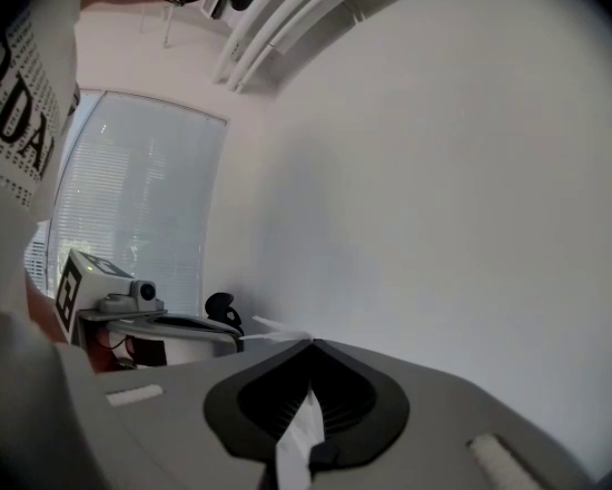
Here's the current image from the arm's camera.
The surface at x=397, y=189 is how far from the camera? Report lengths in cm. 41.5
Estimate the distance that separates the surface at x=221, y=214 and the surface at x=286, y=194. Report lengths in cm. 59.9
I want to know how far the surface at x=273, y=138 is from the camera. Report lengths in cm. 109.6
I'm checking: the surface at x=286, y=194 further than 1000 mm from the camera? nope
